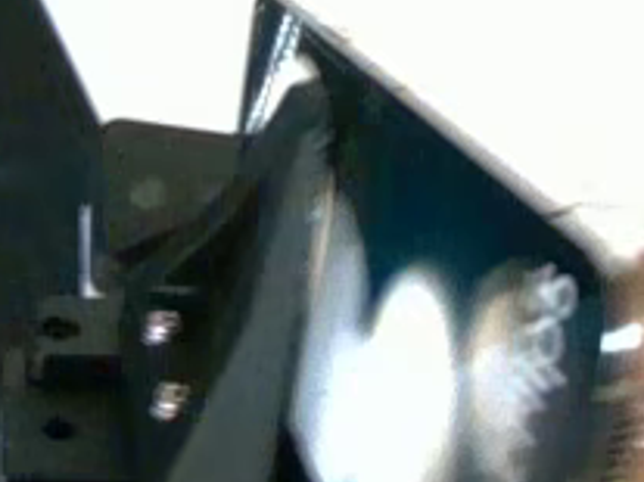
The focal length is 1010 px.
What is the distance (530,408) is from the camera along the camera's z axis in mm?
104

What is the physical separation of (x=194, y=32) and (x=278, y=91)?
0.315 m

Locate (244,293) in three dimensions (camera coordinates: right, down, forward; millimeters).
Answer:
(-13, 10, 182)

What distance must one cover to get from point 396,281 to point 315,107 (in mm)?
42

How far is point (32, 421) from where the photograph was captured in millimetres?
217

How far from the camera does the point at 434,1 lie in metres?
0.481

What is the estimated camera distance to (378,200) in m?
0.151

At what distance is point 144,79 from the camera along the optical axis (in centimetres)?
51.2

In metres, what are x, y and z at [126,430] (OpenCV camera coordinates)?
(-0.039, 0.039, 0.215)

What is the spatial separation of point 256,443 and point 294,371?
1.5cm

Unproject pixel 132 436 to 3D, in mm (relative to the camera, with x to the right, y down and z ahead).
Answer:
(-38, 40, 213)

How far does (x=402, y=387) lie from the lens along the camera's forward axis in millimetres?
138

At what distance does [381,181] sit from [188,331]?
6.9 centimetres

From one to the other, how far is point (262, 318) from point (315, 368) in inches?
0.51

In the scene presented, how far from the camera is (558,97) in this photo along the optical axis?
1.751ft

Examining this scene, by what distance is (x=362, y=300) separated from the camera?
0.154 meters

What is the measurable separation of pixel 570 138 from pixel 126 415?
40.1cm

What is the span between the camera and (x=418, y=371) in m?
0.132
